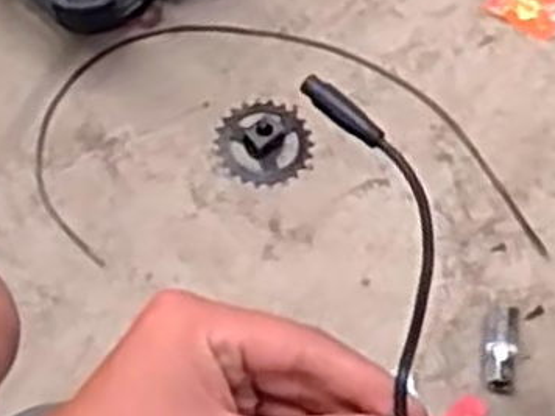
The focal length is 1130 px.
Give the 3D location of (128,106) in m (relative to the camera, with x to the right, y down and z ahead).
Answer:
(-0.137, -0.094, 1.038)

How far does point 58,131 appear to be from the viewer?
1.023 meters

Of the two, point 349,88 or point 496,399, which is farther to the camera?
point 349,88

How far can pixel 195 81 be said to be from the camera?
1053 mm

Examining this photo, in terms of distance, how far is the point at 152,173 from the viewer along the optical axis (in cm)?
101.4

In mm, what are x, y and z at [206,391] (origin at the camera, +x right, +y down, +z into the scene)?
(-23, 58, 359)

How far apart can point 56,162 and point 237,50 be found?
0.670ft

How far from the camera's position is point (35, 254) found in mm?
974

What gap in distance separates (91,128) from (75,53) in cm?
8.5

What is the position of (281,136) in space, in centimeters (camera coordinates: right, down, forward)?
(0.3, -6.5, 102.6)

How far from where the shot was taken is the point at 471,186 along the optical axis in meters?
1.024

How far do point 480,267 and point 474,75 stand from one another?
0.197 m

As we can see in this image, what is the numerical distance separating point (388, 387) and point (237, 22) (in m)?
0.754

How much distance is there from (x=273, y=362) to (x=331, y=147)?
672mm

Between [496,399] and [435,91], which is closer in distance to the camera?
[496,399]

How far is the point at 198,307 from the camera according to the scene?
1.212ft

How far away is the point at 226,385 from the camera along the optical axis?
14.43 inches

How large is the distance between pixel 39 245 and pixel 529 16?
1.704 ft

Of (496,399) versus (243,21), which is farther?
(243,21)

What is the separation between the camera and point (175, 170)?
3.335 ft

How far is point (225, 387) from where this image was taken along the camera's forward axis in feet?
1.200
